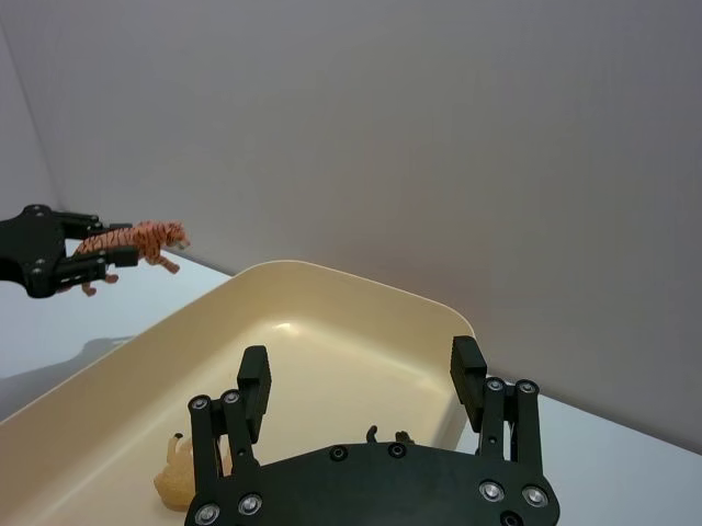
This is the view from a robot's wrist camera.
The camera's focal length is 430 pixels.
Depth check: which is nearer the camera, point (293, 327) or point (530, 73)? point (530, 73)
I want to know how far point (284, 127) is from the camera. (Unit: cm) 42.8cm
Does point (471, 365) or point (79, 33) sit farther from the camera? point (79, 33)
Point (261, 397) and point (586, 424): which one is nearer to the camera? point (261, 397)
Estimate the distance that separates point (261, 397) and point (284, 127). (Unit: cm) 32.8cm
